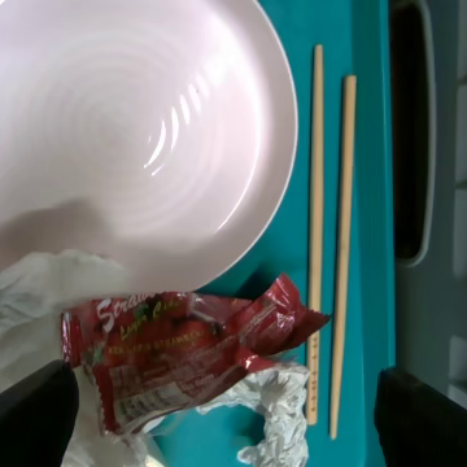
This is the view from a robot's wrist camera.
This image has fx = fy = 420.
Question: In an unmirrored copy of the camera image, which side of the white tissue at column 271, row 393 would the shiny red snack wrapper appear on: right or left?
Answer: left

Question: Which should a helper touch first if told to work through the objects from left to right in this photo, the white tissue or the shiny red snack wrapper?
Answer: the shiny red snack wrapper

